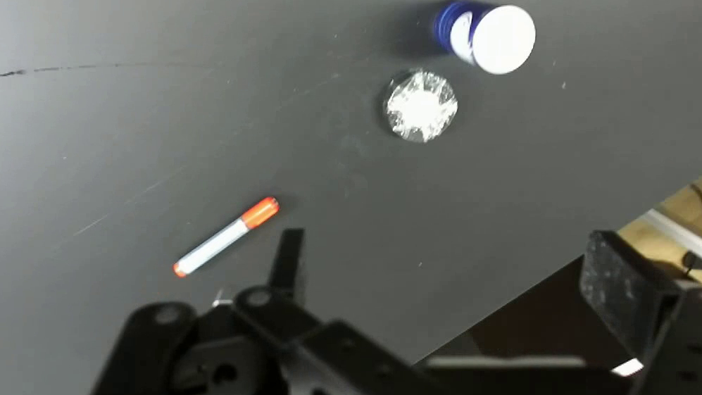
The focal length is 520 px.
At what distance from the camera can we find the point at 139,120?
0.49 metres

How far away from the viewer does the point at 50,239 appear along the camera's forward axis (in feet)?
1.72

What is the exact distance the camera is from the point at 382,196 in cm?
57.7

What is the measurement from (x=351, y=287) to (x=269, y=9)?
0.33 m

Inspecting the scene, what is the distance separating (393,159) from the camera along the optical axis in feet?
1.84

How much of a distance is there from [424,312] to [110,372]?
0.59 meters

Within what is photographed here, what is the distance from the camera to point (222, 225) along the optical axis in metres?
0.55

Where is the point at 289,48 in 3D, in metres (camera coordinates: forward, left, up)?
(0.492, 0.059, 0.143)

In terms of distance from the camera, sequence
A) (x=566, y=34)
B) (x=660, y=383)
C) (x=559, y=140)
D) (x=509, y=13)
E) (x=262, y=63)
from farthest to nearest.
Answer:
(x=559, y=140)
(x=566, y=34)
(x=262, y=63)
(x=509, y=13)
(x=660, y=383)

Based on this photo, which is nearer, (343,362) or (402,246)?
(343,362)

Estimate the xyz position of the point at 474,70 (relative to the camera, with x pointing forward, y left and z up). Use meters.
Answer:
(0.537, -0.129, 0.133)

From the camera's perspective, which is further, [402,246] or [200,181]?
[402,246]

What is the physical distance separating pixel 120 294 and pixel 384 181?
313 mm

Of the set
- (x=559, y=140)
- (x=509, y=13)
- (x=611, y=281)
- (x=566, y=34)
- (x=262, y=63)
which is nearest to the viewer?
(x=611, y=281)

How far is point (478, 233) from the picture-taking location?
2.050ft

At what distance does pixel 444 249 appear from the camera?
2.049 feet

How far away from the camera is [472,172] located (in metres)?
0.59

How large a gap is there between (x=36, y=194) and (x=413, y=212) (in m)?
0.39

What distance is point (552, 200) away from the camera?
0.63m

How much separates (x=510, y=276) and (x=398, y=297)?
149 mm

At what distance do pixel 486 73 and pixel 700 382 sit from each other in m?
0.49

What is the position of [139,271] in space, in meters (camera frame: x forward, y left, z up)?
(0.558, 0.227, -0.079)

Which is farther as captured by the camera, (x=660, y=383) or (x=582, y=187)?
(x=582, y=187)
